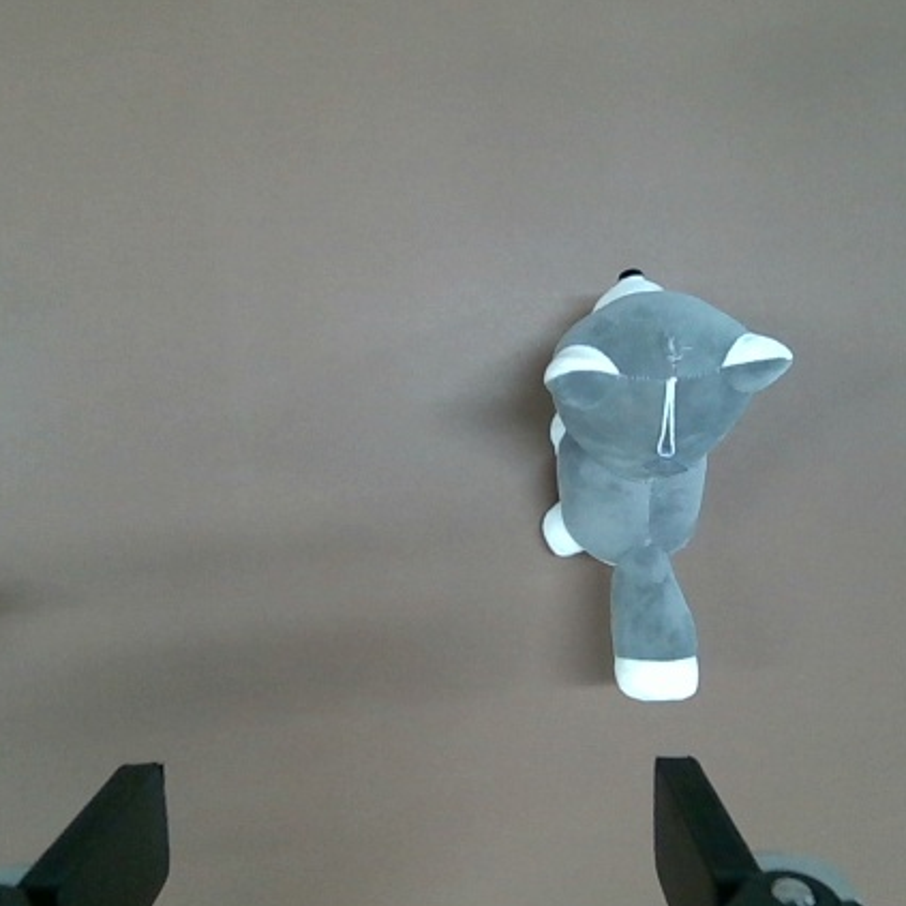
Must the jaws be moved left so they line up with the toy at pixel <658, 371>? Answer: No
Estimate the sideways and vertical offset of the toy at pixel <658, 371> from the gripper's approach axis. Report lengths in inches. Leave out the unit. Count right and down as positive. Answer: [4.8, -3.1]
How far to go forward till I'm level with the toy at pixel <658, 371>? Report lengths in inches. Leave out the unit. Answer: 12.1
